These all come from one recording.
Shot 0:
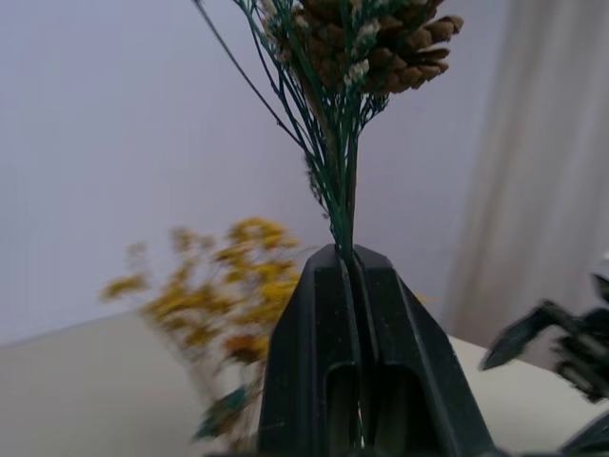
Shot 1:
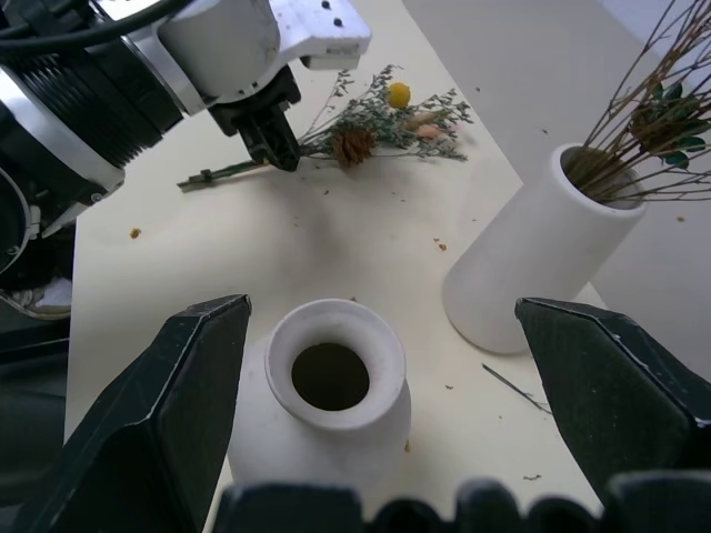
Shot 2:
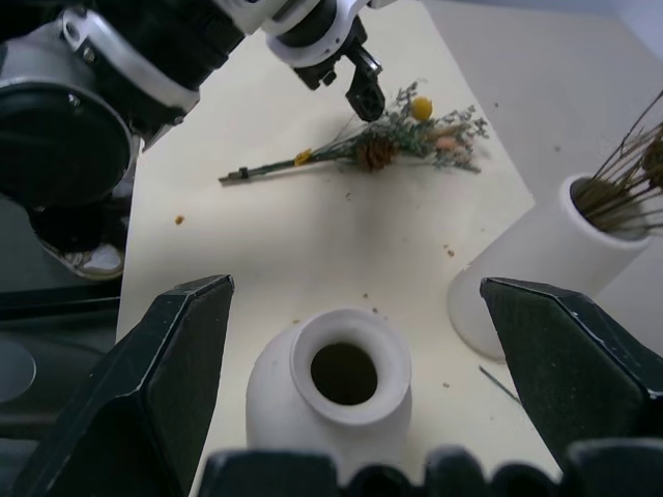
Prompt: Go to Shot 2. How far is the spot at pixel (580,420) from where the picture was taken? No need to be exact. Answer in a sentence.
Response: In camera coordinates, the spot at pixel (580,420) has a depth of 7 cm.

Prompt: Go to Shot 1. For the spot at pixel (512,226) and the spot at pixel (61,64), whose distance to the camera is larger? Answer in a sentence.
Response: Measured from the camera, the farther of the spot at pixel (512,226) and the spot at pixel (61,64) is the spot at pixel (512,226).

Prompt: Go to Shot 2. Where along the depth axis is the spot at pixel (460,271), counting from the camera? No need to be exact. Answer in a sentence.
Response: The camera is separated from the spot at pixel (460,271) by 34 cm.

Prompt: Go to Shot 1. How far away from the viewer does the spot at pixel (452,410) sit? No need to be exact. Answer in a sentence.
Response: From the lens, the spot at pixel (452,410) is about 28 cm away.

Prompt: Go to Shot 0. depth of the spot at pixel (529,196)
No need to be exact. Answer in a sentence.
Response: The range from the camera to the spot at pixel (529,196) is 113 cm.

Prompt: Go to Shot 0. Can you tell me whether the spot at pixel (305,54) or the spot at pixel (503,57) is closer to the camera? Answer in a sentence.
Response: Between the spot at pixel (305,54) and the spot at pixel (503,57), the one that comes first in depth is the spot at pixel (305,54).

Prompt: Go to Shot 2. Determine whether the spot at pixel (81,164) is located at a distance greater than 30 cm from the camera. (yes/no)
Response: No.

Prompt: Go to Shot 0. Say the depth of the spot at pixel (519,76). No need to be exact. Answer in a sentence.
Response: The depth of the spot at pixel (519,76) is 108 cm.

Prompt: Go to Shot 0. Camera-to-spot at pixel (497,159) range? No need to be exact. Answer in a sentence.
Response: The spot at pixel (497,159) sits 117 cm from the camera.

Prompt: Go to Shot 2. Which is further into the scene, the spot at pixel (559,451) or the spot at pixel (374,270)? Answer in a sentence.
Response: As for the spot at pixel (559,451) and the spot at pixel (374,270), the farther away is the spot at pixel (374,270).

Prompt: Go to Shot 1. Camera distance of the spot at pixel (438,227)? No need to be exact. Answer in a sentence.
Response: The spot at pixel (438,227) lies at roughly 38 cm from the camera.

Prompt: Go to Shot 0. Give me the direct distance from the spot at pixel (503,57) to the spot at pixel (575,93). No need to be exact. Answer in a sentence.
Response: Between the spot at pixel (503,57) and the spot at pixel (575,93), the distance is 22 cm.

